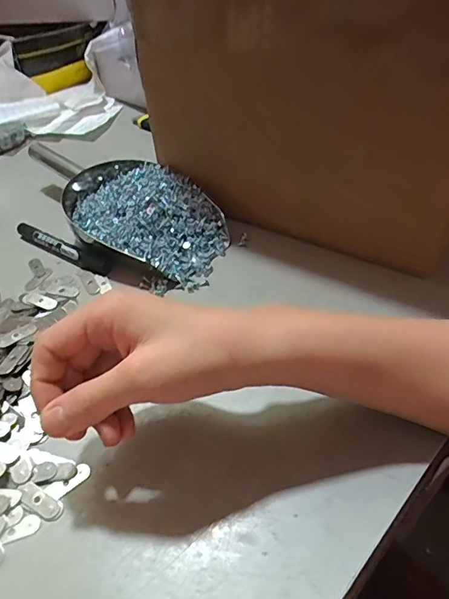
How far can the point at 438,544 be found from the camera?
39.79 inches

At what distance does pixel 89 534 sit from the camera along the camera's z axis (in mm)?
278

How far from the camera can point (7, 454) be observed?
1.013 feet

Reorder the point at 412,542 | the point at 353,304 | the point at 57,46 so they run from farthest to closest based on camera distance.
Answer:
1. the point at 412,542
2. the point at 57,46
3. the point at 353,304

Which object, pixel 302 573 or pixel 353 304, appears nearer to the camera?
pixel 302 573

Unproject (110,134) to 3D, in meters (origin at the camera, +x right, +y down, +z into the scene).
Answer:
(-0.168, -0.243, 0.687)

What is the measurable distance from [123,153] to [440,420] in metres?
0.53

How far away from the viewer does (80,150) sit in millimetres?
660

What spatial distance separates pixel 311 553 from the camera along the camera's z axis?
0.867ft

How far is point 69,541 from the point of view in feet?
0.90

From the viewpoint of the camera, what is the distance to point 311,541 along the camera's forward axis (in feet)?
0.88

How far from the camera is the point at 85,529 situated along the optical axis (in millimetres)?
280

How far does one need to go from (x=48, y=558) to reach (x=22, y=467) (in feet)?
0.20

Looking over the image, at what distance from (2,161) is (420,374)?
0.60 m

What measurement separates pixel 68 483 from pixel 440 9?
377 mm

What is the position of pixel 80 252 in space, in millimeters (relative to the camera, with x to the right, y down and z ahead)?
(-141, -46, 459)

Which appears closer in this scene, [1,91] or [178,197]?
[178,197]

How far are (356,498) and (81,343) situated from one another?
188 millimetres

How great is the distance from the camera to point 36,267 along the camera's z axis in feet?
1.54

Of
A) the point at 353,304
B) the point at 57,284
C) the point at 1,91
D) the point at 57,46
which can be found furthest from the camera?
the point at 57,46

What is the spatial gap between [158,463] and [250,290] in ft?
0.59

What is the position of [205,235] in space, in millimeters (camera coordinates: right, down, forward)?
(-19, -65, 473)

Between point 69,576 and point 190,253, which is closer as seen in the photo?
point 69,576
